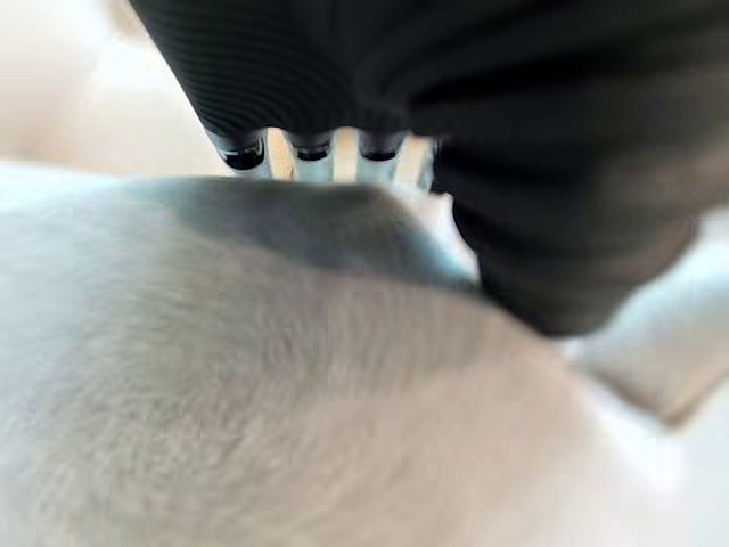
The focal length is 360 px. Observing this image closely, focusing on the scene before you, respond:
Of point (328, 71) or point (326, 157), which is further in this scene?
point (326, 157)

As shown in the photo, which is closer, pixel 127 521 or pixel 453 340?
pixel 127 521

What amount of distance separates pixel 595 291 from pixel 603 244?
11mm

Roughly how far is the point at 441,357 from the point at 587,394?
31 mm

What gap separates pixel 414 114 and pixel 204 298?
5.8 cm

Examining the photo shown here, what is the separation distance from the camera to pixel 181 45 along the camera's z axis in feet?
0.215

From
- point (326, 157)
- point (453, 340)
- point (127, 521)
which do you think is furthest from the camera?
point (326, 157)

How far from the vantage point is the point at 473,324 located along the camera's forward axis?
81mm

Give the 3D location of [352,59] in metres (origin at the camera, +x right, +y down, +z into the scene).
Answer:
(-0.003, -0.040, 0.060)

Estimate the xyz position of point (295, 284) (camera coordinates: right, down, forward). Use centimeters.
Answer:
(-1.8, -0.3, 8.3)

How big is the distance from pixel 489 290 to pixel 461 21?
5.1 centimetres

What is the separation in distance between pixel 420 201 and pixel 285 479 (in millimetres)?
79

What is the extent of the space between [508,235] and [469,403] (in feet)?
0.109

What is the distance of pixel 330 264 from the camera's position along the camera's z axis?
87 mm

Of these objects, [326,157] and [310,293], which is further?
[326,157]

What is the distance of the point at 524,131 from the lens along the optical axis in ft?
0.161

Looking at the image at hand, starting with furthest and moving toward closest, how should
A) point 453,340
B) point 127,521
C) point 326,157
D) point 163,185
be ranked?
point 326,157
point 163,185
point 453,340
point 127,521

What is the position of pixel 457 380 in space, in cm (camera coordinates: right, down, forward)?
(1.7, 1.7, 7.3)

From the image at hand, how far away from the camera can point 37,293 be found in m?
0.079

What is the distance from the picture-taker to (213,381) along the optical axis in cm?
6.9

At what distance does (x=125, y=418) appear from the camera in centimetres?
6.6

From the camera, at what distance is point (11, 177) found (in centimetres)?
11.3

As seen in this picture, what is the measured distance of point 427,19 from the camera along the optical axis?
46 mm
